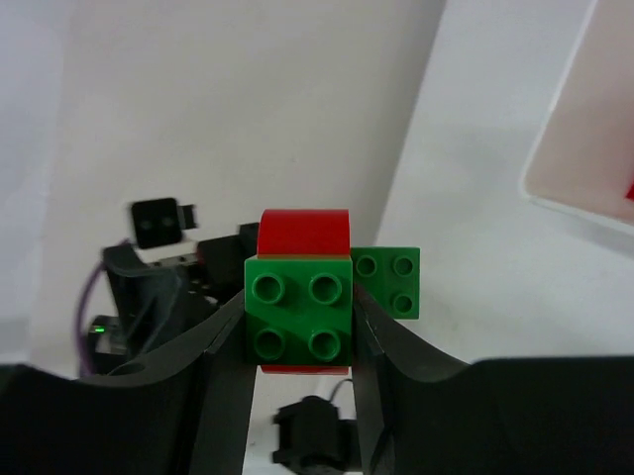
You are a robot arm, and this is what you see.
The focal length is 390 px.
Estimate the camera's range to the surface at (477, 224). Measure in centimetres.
43.4 cm
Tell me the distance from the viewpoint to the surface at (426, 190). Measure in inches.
22.1 in
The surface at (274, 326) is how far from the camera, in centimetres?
11.7 cm
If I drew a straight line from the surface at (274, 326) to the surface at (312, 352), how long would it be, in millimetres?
14 mm
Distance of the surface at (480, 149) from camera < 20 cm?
No
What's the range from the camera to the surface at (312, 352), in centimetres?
11.3 cm
